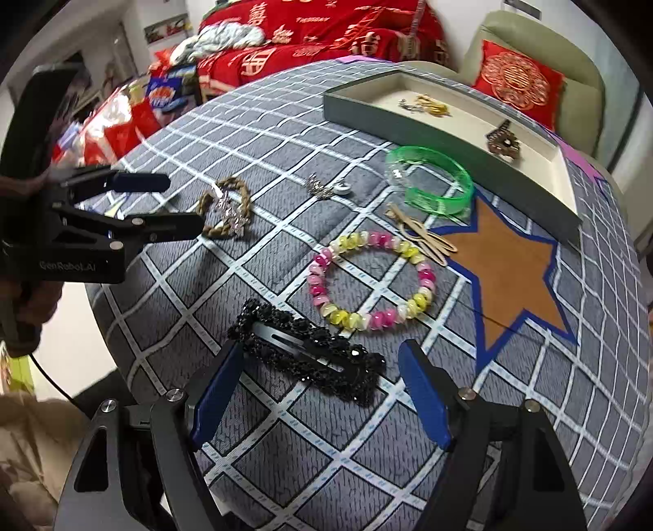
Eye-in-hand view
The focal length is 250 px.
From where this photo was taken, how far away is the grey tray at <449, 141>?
About 0.172 m.
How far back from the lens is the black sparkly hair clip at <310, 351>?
About 0.120 m.
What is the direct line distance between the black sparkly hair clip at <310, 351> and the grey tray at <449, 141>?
About 0.201 m.
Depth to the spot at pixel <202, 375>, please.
About 0.082 m.
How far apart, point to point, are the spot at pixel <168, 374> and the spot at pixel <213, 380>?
About 0.063 m.
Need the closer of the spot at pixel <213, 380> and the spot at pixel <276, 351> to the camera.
The spot at pixel <213, 380>.
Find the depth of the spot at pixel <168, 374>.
About 0.117 m.
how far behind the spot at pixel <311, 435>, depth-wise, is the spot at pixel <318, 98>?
About 0.181 m.
